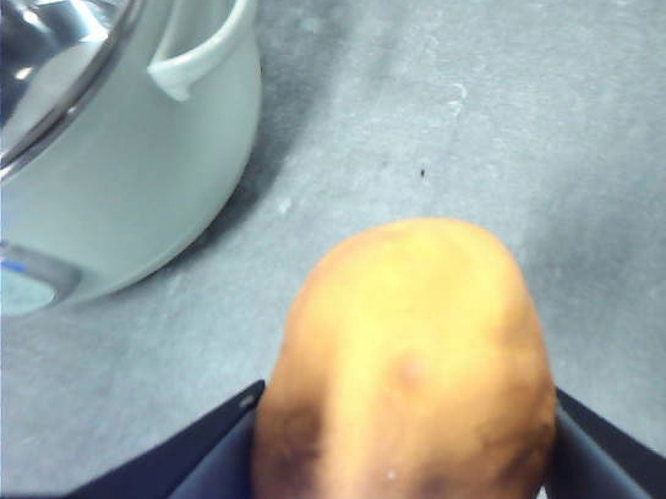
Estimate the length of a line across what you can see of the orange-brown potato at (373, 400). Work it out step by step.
Real span ≈ 6.2 cm
Edge pixels: (261, 400), (555, 400)
Span in the image = 555 - 261 = 294 px
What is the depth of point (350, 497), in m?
0.097
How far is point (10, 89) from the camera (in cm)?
34.8
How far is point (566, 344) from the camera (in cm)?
30.0
